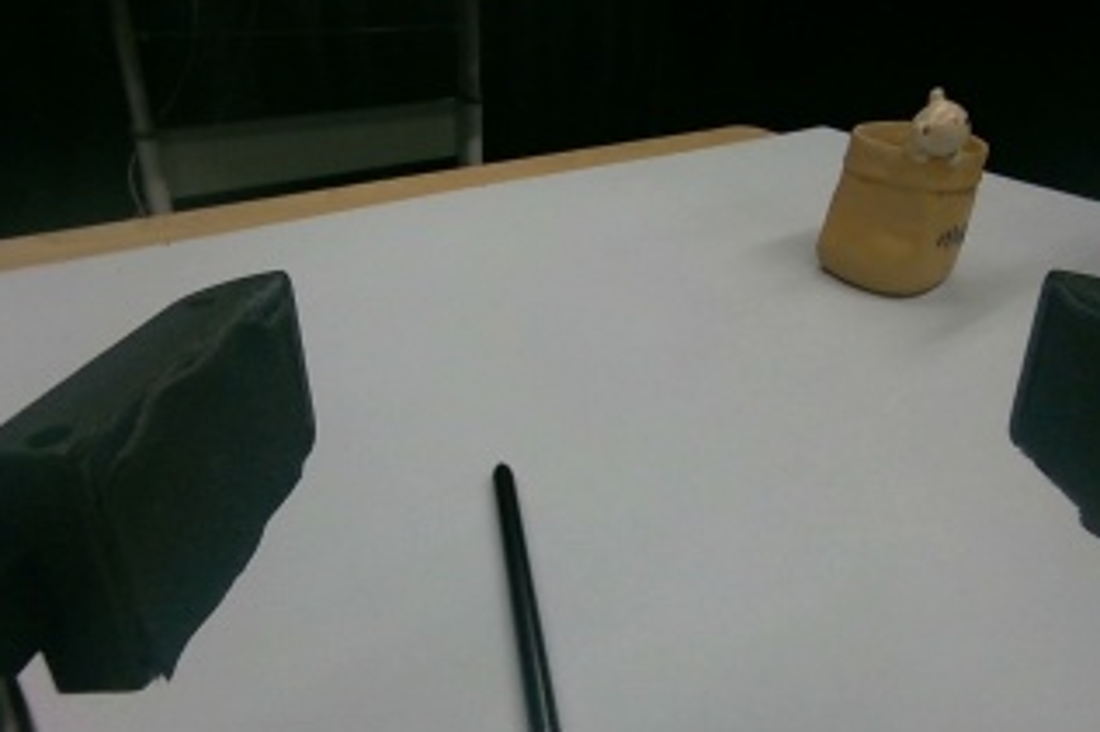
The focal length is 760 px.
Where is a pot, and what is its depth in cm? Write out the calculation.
Position in the image: (897, 206)
Opposite edges: (873, 293), (939, 88)
Span in the image = sqrt((939 - 873)**2 + (293 - 88)**2) = 215 px
Physical span ~ 10.8 cm
Distance from the camera = focal length * physical span / span in the image = 760 * 10.8 / 215 = 38.2 cm
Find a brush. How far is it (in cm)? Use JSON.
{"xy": [518, 591], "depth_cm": 21.2}
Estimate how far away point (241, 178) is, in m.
1.694
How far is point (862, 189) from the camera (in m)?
0.400
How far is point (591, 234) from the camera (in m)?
0.465
